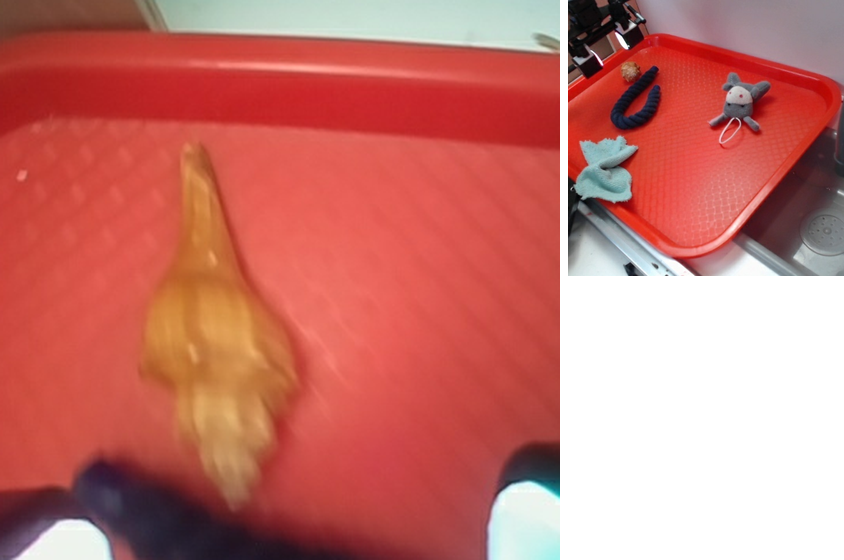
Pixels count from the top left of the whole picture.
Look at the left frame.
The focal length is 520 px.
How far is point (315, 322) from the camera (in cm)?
12.3
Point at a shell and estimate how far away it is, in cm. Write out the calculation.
Pixel: (215, 339)
Endpoints: (141, 358), (262, 304)
Size in pixels = √((262 - 141)² + (358 - 304)²) = 133 px
Physical size ≈ 2.9 cm
Depth = focal length × physical size / size in pixels = 520 × 2.9 / 133 = 11.3 cm
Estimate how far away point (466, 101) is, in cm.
12.0
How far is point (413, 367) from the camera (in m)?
0.120
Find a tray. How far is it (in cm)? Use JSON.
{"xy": [486, 85], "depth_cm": 11.6}
